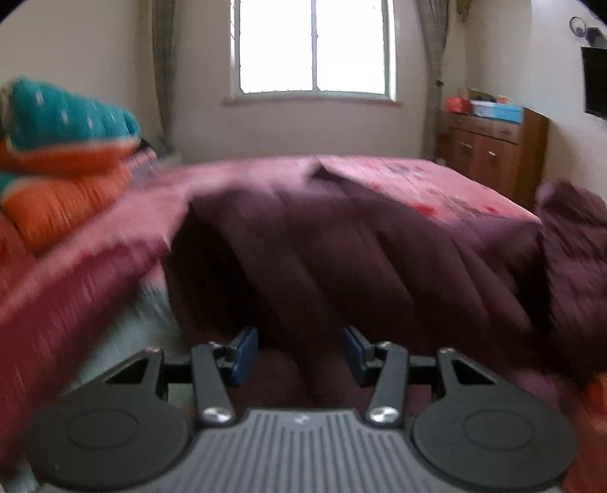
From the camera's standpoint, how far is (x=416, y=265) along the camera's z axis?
0.662ft

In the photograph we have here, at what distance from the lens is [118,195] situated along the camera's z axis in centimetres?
82.1

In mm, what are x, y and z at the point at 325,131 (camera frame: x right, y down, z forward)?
(199, -1098, 2115)

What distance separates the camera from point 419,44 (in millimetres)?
1670

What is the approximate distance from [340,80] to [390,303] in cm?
240.6

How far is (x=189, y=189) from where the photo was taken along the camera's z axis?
0.896 metres

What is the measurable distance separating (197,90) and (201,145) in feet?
1.654

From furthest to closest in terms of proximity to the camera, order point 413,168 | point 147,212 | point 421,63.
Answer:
point 421,63 > point 413,168 > point 147,212

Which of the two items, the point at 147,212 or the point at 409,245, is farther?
the point at 147,212

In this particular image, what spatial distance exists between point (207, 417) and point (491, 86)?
2.509 m

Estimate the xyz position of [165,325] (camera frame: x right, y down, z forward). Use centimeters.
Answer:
(-14.7, 6.4, 27.5)

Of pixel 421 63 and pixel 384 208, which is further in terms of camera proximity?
pixel 421 63

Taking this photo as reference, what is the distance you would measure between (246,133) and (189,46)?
101.5cm

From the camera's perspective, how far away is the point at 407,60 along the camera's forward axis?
1.768 meters

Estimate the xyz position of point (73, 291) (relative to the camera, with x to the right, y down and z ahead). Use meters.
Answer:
(-0.226, 0.025, 0.212)

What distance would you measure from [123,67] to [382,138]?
225.0cm

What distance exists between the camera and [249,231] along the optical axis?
209 millimetres

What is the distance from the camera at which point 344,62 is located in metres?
1.904

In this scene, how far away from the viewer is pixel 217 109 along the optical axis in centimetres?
202.9

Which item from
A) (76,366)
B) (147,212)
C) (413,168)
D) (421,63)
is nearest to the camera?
(76,366)

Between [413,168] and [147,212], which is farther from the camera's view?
[413,168]

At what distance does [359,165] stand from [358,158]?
0.566 ft

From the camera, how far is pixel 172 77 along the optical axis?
1.857 meters
